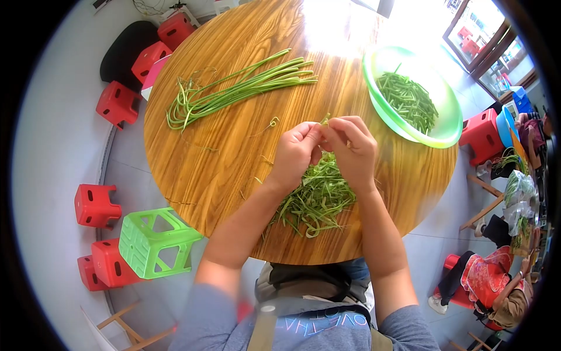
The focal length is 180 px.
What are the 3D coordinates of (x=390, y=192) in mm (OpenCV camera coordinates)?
(229, 25, 341)

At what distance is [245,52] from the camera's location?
431 millimetres

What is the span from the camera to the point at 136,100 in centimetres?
115.1

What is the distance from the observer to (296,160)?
0.249 metres

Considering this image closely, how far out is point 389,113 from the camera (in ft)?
0.904

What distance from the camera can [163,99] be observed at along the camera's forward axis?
425mm

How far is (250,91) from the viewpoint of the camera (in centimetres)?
39.6

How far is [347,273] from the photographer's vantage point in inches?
16.29

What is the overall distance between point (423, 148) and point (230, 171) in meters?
0.472

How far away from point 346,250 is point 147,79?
138.3 centimetres

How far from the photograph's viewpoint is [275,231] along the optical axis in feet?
1.136

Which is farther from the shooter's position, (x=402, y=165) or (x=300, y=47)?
(x=300, y=47)

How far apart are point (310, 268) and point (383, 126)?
401 mm

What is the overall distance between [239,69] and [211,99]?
12.3 cm

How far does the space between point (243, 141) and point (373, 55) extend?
0.371 metres

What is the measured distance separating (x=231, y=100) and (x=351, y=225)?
39.8 centimetres

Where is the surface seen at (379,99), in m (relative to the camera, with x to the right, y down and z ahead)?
(0.176, -0.152, 0.278)

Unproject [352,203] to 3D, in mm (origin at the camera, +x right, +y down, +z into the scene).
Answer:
(134, 46, 341)

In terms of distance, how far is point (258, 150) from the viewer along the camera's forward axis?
372 millimetres
